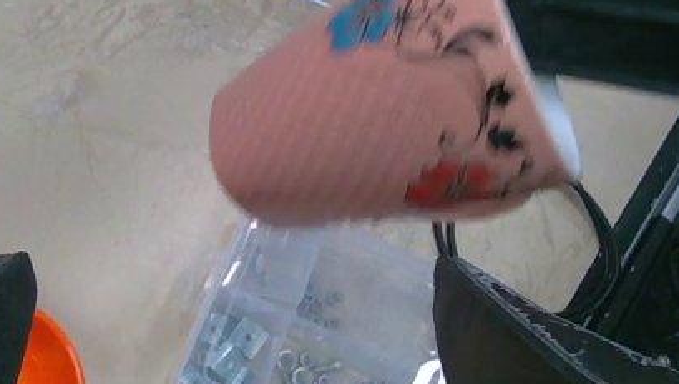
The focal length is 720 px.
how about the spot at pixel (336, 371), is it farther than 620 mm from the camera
No.
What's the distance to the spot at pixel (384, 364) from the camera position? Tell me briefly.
I'd estimate 462 mm.
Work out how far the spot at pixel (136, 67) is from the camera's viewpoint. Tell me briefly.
483 mm, roughly.
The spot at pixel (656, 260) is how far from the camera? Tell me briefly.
It's about 572 mm away.
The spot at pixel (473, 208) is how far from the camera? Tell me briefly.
212 mm or so.
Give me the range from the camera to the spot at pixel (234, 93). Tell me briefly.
Looks like 235 mm.
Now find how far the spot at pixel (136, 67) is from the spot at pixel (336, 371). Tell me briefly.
Around 242 mm, point to point.
